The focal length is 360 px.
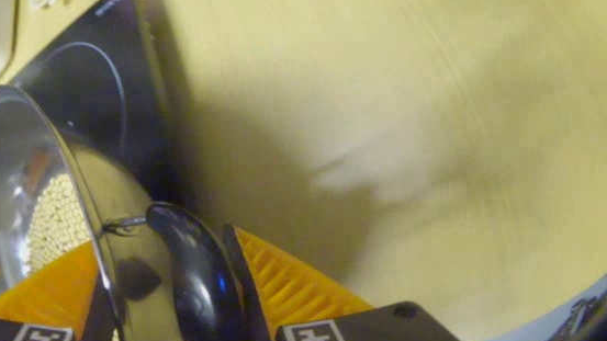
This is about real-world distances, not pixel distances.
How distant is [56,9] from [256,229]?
469mm

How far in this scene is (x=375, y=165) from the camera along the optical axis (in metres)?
0.261

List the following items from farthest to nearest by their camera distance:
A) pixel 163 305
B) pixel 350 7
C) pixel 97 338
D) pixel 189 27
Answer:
pixel 189 27 > pixel 350 7 > pixel 163 305 > pixel 97 338

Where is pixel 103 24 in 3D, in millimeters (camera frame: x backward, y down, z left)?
(-273, -160, 189)

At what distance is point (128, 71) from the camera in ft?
0.866

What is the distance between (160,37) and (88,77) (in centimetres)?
9.3

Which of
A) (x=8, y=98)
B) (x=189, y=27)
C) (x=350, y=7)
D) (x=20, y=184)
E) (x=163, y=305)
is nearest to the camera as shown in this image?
(x=163, y=305)

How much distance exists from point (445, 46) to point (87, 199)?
0.822 ft

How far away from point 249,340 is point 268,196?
20.2 cm

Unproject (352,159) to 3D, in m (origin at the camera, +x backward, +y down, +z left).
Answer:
(-0.266, -0.008, -0.038)

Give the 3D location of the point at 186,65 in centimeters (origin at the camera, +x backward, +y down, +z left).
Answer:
(-31.2, -11.6, 11.2)

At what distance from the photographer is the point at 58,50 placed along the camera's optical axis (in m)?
0.295

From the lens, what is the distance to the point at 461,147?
0.782 ft

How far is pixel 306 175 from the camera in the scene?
27.9cm

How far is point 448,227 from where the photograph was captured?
24.6cm

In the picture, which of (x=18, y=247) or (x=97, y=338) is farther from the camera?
(x=18, y=247)

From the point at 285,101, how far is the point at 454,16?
0.521 feet

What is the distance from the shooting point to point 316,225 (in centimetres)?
28.0

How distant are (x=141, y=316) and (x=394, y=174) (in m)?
0.198

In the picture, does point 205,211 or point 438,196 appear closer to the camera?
point 438,196

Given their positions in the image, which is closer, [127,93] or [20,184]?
[20,184]

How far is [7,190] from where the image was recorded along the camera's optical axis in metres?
0.200

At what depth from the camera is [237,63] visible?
11.55 inches
